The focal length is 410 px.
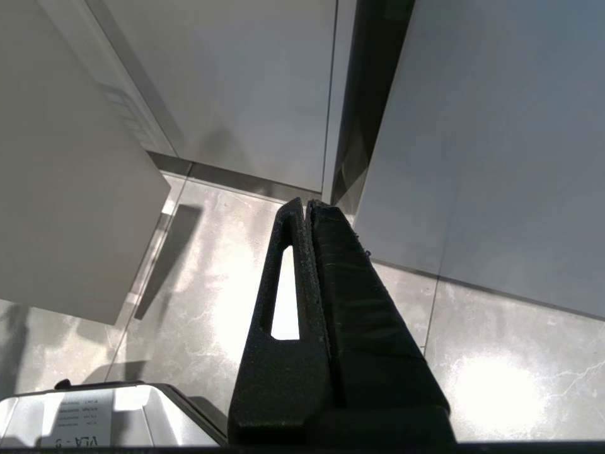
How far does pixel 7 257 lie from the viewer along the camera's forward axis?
1.448ft

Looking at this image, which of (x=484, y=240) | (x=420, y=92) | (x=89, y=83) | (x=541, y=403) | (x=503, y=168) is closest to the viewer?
(x=420, y=92)

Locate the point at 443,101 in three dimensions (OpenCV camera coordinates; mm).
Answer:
(121, -108, 357)

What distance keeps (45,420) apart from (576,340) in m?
0.952

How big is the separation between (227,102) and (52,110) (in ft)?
0.765

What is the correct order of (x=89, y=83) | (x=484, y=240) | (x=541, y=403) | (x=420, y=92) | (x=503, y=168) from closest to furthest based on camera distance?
(x=420, y=92) → (x=503, y=168) → (x=89, y=83) → (x=484, y=240) → (x=541, y=403)

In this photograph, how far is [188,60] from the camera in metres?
0.527

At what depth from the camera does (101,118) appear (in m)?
0.554

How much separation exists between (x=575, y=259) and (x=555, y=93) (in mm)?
349

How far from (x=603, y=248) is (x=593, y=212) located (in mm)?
104

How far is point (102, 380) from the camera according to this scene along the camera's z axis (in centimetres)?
77.6

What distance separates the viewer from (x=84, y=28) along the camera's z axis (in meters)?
0.519

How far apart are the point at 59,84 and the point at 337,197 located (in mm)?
521

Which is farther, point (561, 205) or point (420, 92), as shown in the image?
point (561, 205)

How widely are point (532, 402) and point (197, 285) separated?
69.5 cm

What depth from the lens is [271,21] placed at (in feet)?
1.409

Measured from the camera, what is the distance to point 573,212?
1.516 ft

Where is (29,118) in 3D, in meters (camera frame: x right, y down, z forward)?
(-0.299, -0.119, 0.424)

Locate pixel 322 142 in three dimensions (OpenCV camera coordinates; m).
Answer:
(0.031, -0.131, 0.634)

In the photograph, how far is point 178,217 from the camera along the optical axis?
0.886m

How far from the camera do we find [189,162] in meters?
0.922

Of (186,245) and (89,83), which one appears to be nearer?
(89,83)

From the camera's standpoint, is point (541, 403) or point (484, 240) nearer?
point (484, 240)
